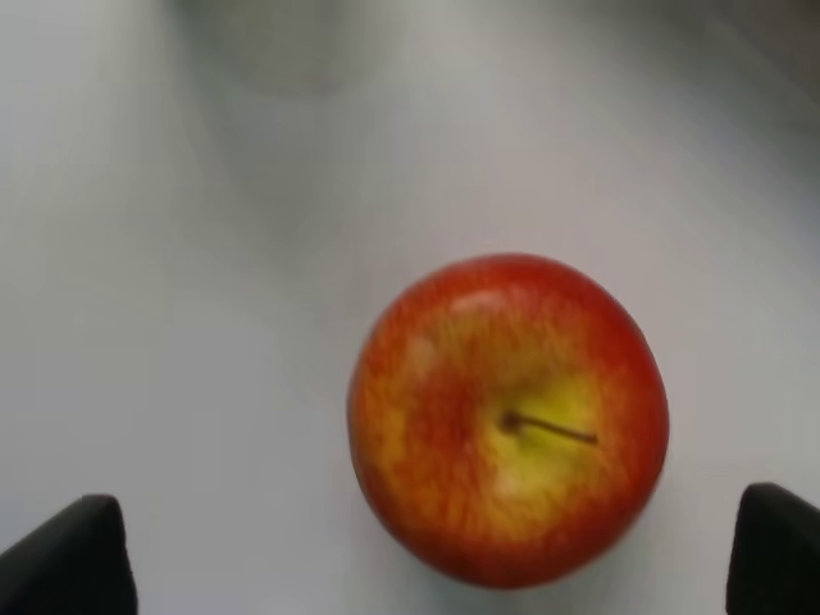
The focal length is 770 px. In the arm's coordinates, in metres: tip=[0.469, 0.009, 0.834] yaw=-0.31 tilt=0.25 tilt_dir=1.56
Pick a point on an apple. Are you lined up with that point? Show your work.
Apple: pixel (509, 418)
Spot straight below the gripper: (445, 417)
Error right in the picture ~ 0.015 m
Error up in the picture ~ 0.000 m
Picture right, in the arm's axes = (cos(yaw), sin(yaw)) = (cos(-0.31), sin(-0.31)) = (0.952, -0.305)
Picture up, in the arm's axes = (-sin(yaw), cos(yaw)) = (0.305, 0.952)
Move = error right * picture right + error up * picture up = 0.015 * (0.952, -0.305) + 0.000 * (0.305, 0.952) = (0.014, -0.005) m
Target = tip + move = (0.469, 0.009) + (0.014, -0.005) = (0.483, 0.004) m
Distance to move = sqrt(0.014**2 + (-0.005)**2) = 0.015 m
Lined up (within 0.02 m)? 0.015 < 0.02, so yes
